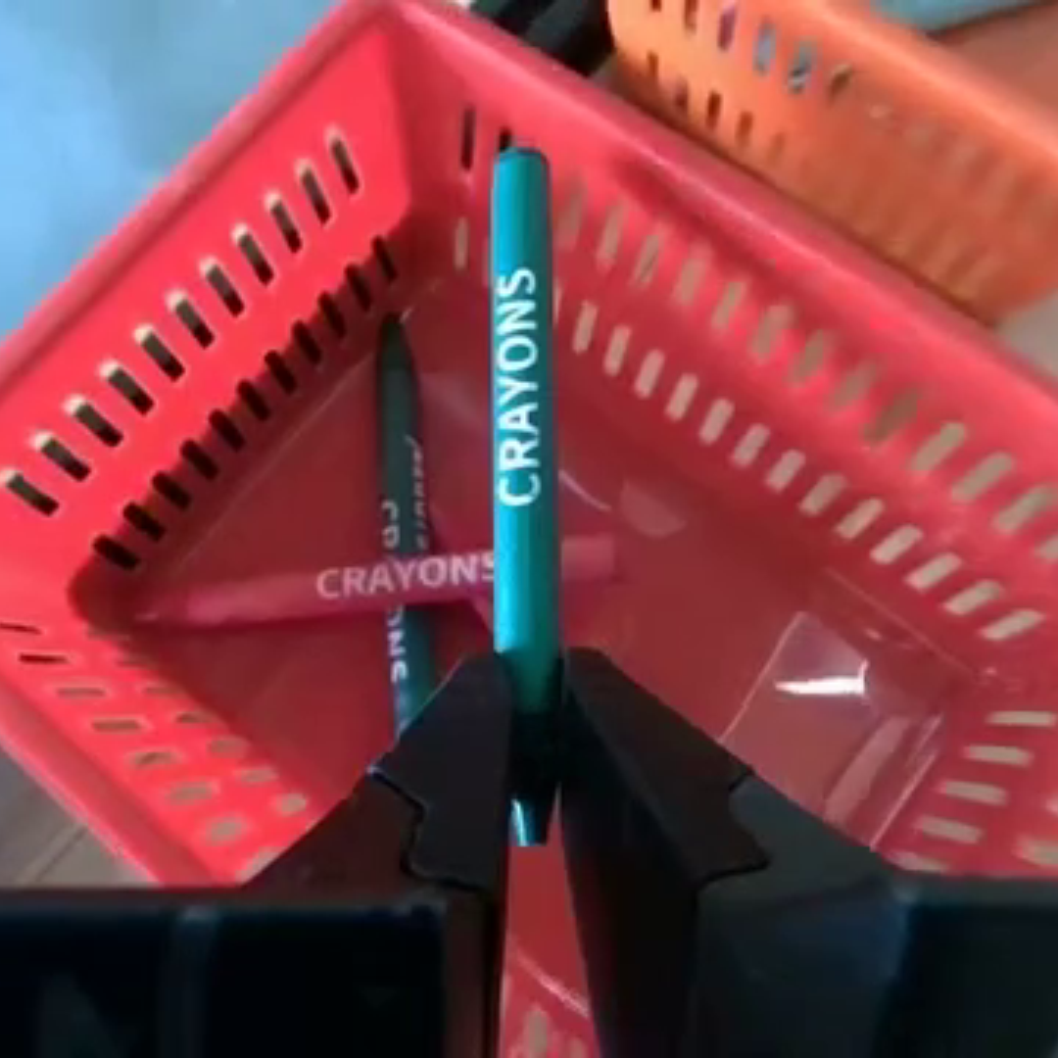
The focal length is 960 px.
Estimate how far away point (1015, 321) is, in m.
0.179
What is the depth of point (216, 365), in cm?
15.7
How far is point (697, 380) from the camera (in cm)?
16.0
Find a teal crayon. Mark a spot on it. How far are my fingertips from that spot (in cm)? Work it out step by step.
Where the fingertips would meet: at (541, 703), depth ≈ 11.0 cm
Teal crayon: at (521, 174), depth ≈ 11.2 cm
Ahead = object depth − fingertip depth = 11.2 − 11.0 = 0.2 cm
Right of the fingertips ≈ -0.2 cm
Down from the fingertips ≈ -6.2 cm
Total distance = √(ahead² + right² + down²) = √(0.2² + (-0.2)² + (-6.2)²) = 6.2 cm
